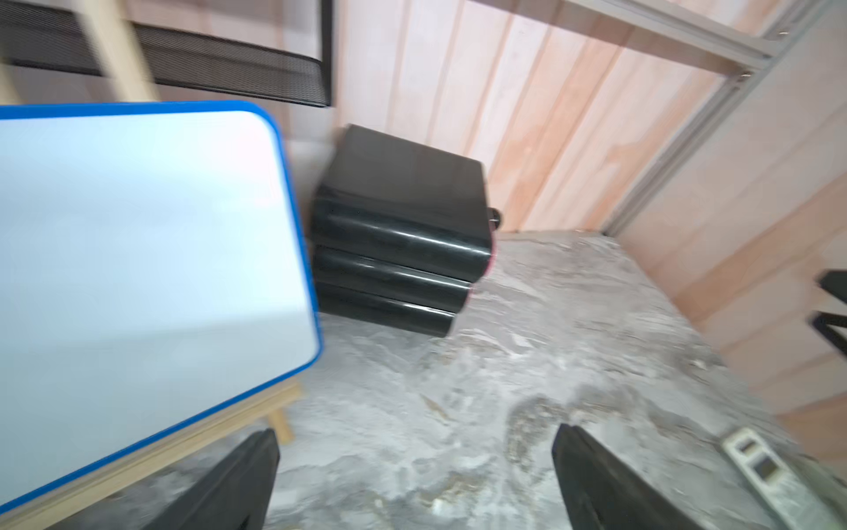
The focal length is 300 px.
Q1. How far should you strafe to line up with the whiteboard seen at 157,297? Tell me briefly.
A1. I'd say 15 centimetres to the left.

